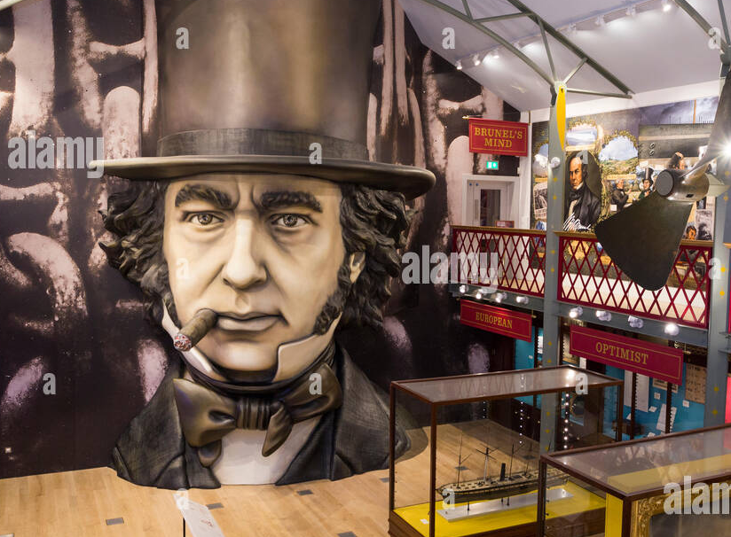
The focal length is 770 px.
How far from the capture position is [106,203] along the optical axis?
11947mm

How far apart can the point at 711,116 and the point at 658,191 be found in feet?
21.5

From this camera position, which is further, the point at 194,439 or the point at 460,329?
the point at 460,329

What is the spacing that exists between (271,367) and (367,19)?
5.38 metres

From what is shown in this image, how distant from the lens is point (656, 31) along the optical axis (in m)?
10.4

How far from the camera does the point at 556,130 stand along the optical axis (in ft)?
37.1

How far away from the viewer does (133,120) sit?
12094 millimetres

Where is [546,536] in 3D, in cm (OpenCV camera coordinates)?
(141, 211, 585)

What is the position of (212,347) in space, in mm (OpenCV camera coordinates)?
(-2105, 1114, 10987)

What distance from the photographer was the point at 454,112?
14138 mm

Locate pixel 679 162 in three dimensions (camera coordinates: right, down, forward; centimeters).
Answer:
(469, -159, 1122)

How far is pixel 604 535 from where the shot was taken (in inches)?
215

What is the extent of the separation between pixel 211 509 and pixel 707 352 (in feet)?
22.2

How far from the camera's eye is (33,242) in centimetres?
1183

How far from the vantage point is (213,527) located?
6.65 metres

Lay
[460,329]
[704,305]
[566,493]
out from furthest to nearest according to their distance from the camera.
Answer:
[460,329], [704,305], [566,493]

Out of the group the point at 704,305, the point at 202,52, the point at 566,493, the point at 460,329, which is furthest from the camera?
the point at 460,329

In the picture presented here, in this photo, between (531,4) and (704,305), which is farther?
(531,4)

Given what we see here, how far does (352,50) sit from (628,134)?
15.0ft

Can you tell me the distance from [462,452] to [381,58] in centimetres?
679

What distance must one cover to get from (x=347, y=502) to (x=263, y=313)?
9.44 ft

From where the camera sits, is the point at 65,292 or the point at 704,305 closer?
the point at 704,305

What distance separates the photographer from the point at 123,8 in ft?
39.7
